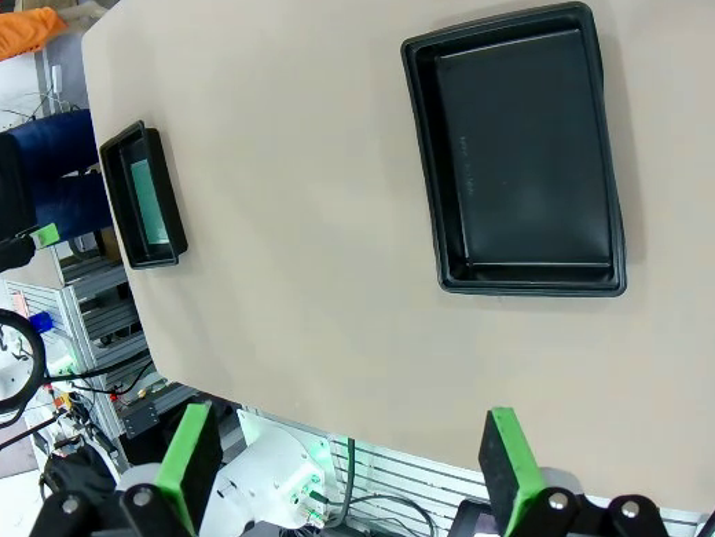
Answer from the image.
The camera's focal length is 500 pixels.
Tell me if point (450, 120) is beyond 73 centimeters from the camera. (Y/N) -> N
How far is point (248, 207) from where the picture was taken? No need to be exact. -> 52 centimeters
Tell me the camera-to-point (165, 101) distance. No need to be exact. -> 56 centimeters
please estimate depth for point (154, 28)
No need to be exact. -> 54 centimeters
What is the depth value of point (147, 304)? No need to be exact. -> 75 centimeters
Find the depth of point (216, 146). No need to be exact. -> 53 centimeters
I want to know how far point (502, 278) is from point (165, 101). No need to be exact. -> 46 centimeters
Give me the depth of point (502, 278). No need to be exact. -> 35 centimeters
